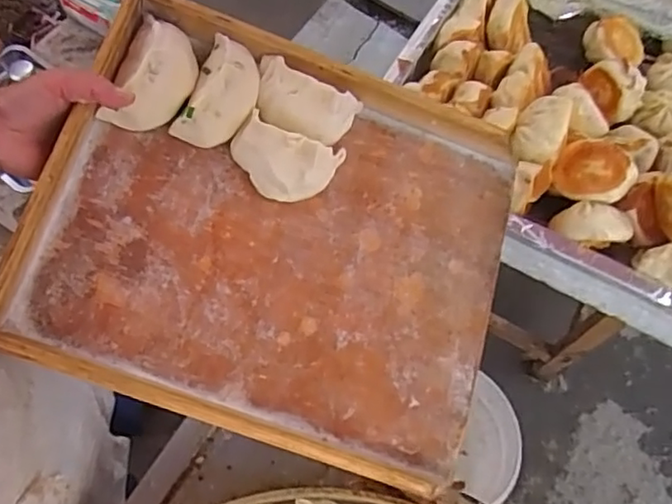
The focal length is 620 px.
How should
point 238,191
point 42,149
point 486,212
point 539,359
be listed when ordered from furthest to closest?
point 539,359 > point 486,212 > point 238,191 > point 42,149

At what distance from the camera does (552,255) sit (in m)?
0.73

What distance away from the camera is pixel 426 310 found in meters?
0.54

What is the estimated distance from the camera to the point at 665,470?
1.35 metres

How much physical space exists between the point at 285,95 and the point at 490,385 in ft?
2.70

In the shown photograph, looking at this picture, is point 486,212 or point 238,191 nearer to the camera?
point 238,191

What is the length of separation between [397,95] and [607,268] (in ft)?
1.09

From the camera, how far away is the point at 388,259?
541mm

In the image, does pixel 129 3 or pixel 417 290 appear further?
pixel 417 290

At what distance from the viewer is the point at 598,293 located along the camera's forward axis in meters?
0.74

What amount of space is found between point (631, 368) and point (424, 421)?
3.453 ft

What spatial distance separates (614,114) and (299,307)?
52.6 centimetres

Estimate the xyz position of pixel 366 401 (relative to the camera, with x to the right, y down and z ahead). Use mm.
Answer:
(21, 116, 515)

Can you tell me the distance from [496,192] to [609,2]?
473mm

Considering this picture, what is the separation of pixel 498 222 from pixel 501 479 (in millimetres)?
734

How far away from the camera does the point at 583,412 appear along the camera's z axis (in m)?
1.39

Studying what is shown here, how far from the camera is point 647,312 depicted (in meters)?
0.73

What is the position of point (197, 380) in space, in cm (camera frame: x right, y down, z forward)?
(-10.8, 9.7, 47.3)

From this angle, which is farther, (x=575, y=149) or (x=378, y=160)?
(x=575, y=149)

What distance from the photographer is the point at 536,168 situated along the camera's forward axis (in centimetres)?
72.5

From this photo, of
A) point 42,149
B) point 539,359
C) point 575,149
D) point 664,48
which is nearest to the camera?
point 42,149

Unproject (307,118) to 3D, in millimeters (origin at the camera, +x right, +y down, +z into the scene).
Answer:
(-25, -111, 499)

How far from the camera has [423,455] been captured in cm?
52.2
